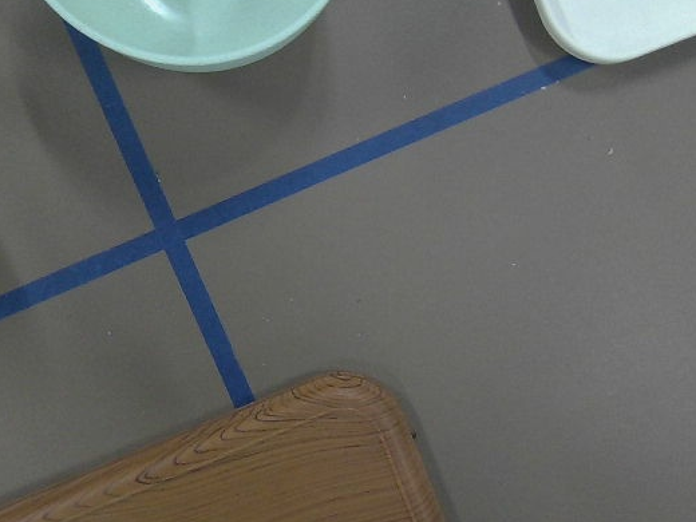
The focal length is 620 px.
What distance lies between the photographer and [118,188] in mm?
279

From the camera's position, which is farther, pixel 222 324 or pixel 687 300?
pixel 687 300

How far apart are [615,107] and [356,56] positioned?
0.127 m

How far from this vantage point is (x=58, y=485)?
27.1cm

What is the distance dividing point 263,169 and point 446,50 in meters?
0.103

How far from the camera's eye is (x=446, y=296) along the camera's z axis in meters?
0.294

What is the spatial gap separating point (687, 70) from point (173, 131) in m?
0.249

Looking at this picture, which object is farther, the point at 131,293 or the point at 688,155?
the point at 688,155

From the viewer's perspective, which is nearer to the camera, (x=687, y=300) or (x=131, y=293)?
(x=131, y=293)

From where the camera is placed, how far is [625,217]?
304mm

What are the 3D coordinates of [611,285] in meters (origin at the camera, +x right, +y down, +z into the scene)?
(0.127, 0.012, 0.302)

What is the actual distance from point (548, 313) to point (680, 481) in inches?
4.17

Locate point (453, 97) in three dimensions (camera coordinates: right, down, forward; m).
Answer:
(0.050, -0.077, 0.296)

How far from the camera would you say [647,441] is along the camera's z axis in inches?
11.89

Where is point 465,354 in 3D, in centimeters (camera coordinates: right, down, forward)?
(5.5, 4.4, 29.4)

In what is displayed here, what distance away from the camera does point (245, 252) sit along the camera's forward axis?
0.285 metres

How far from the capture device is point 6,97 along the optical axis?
0.903 feet

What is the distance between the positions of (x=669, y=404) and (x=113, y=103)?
29.9 centimetres

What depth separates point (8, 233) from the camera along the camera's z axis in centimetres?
27.4

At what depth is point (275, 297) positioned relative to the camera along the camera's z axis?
286mm

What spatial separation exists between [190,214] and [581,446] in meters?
0.215
